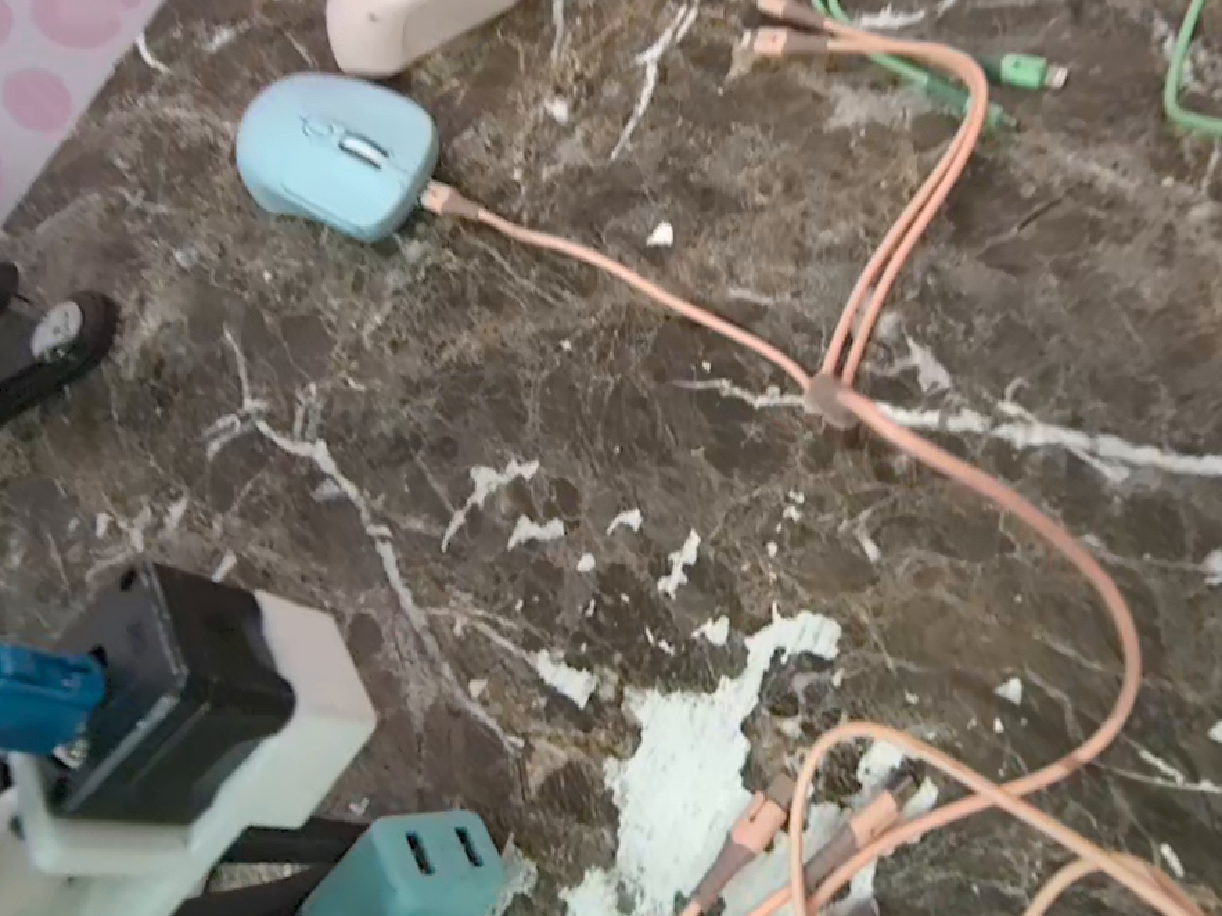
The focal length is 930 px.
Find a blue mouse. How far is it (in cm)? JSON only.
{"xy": [331, 142], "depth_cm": 37.4}
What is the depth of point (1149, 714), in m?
0.240
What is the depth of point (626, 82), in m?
0.378
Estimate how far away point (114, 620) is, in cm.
16.3
